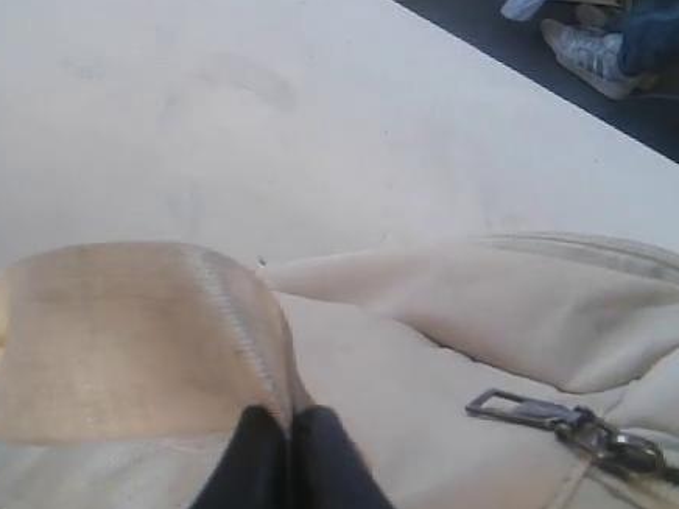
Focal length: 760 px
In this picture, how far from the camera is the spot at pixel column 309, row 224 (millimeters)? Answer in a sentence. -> The depth of the spot at pixel column 309, row 224 is 436 mm.
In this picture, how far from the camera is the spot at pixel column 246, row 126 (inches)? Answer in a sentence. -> Relative to the camera, the spot at pixel column 246, row 126 sits at a depth of 18.0 in.
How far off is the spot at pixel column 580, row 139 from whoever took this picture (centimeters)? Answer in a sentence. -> Measured from the camera, the spot at pixel column 580, row 139 is 58.1 cm away.
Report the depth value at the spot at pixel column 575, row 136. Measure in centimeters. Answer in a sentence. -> The depth of the spot at pixel column 575, row 136 is 58.2 cm.
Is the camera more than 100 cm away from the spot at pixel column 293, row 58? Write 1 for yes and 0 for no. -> 0
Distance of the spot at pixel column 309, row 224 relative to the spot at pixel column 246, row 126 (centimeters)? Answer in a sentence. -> The spot at pixel column 246, row 126 and the spot at pixel column 309, row 224 are 7.3 cm apart.
